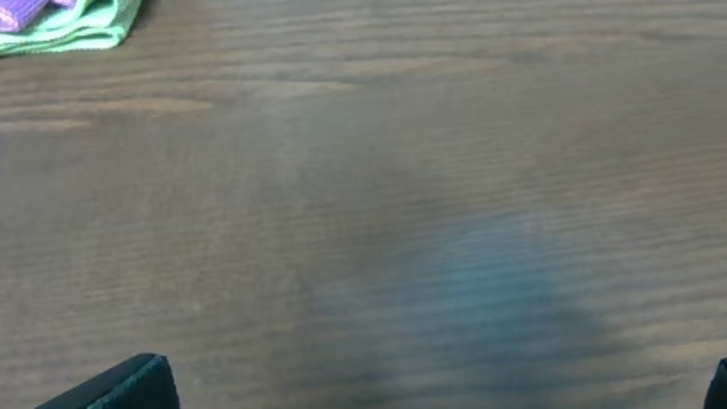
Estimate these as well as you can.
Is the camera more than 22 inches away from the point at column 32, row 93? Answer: no
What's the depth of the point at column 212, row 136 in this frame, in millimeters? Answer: 296 millimeters
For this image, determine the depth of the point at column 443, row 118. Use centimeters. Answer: 28.8 centimeters
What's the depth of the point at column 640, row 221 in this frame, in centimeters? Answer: 24.1 centimeters
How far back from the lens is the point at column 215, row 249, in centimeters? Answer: 25.6 centimeters
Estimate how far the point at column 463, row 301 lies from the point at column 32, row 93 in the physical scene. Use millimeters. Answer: 255 millimeters
